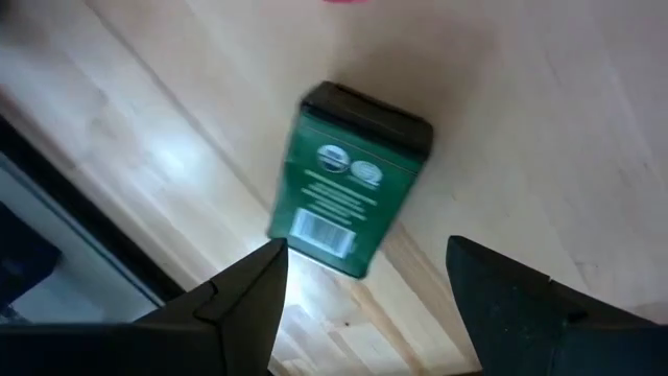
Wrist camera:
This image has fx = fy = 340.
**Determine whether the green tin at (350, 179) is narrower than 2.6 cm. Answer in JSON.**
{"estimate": false}

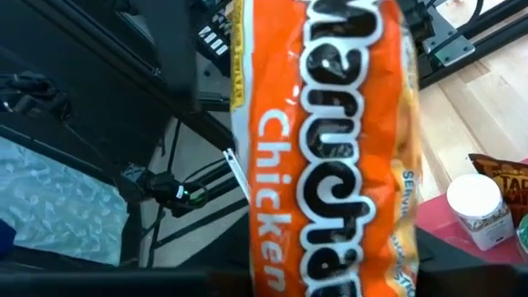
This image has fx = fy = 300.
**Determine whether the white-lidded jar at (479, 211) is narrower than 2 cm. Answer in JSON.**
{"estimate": false}

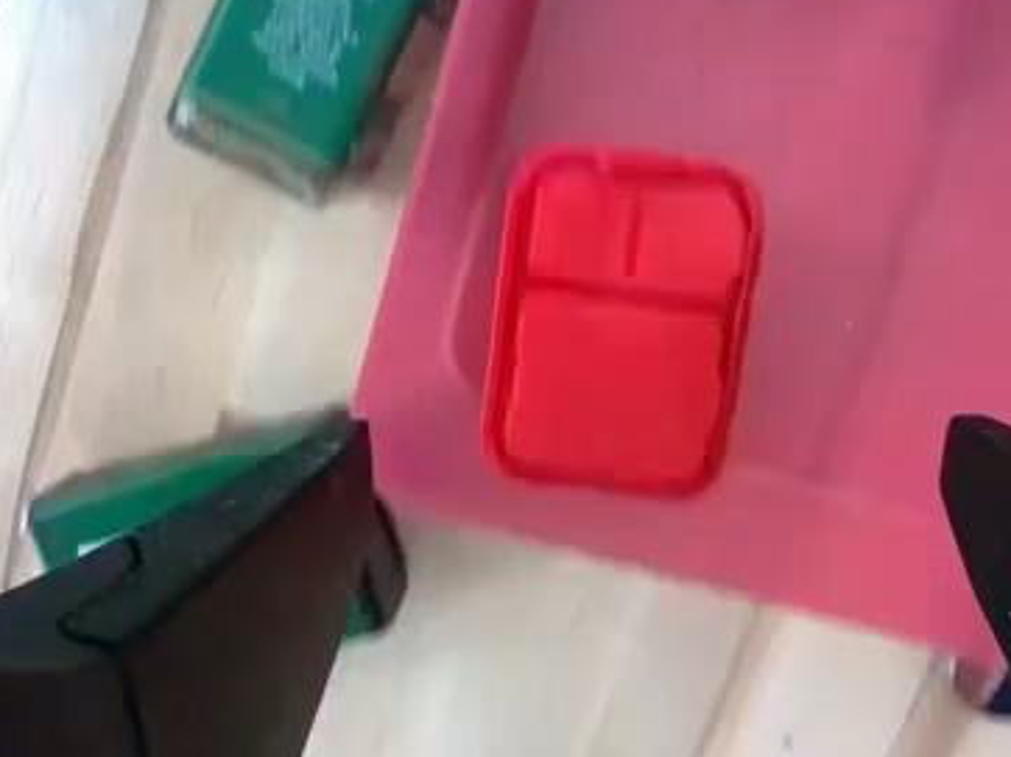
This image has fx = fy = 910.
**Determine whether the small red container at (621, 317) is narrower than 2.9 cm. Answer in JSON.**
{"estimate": false}

